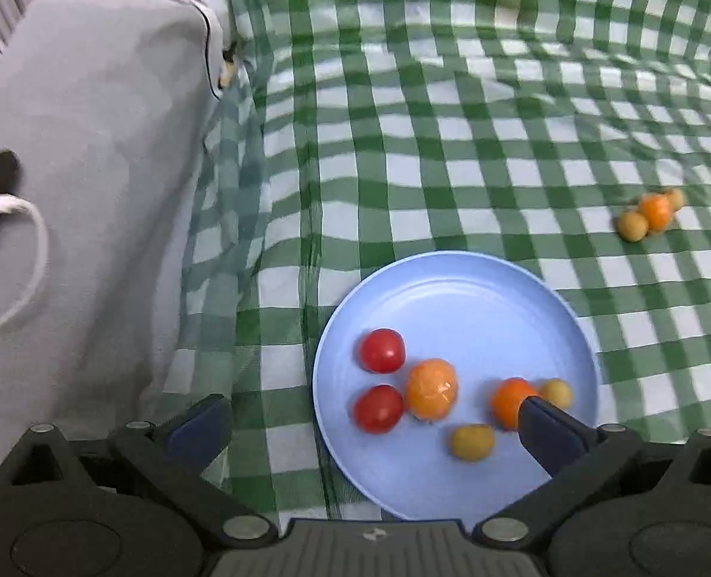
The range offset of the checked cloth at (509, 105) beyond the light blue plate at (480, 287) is 105 mm.
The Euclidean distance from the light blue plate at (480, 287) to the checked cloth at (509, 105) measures 236 mm.
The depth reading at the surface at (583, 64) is 453 mm.
